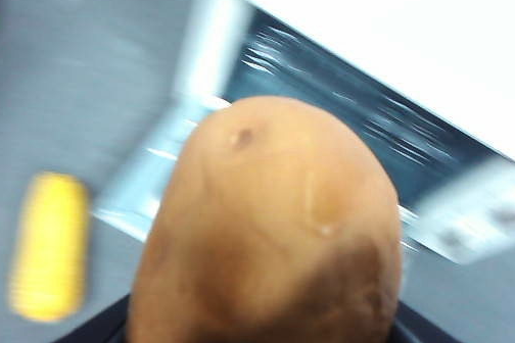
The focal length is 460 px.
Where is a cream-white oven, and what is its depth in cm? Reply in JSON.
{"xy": [440, 52], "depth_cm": 38.9}
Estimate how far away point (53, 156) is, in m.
0.458
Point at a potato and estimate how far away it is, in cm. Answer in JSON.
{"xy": [266, 277], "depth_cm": 7.8}
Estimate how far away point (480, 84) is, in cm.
38.9
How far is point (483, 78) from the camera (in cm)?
39.4
